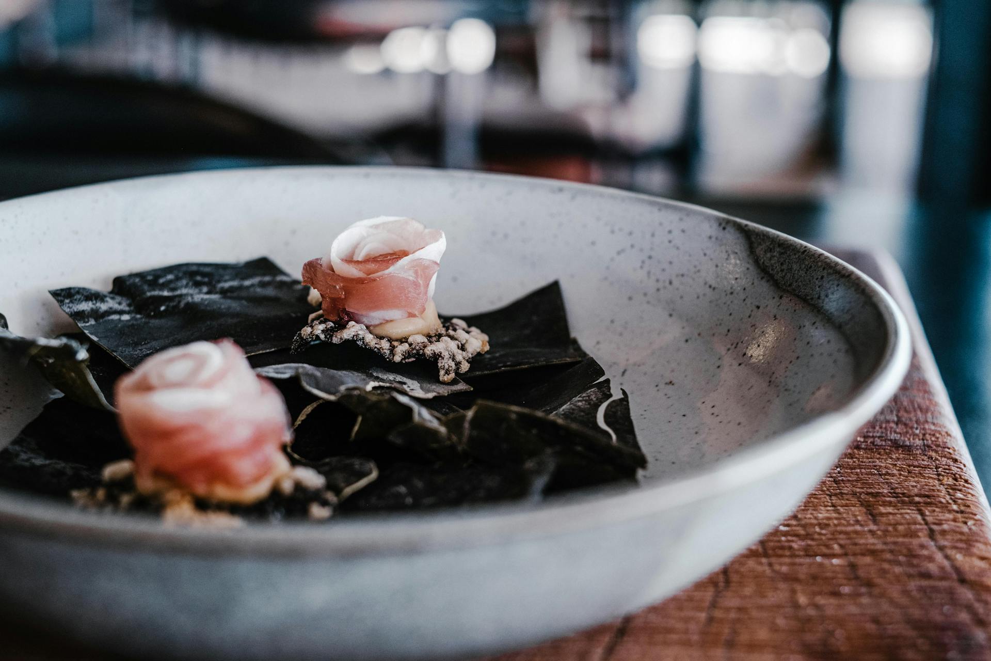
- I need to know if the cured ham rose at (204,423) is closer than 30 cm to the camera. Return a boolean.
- True
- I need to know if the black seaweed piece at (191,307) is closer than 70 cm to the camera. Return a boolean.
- True
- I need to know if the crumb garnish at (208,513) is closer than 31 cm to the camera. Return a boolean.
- True
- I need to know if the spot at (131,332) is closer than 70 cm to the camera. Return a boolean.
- True
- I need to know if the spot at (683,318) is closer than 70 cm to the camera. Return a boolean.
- True
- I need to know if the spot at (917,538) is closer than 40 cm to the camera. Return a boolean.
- True
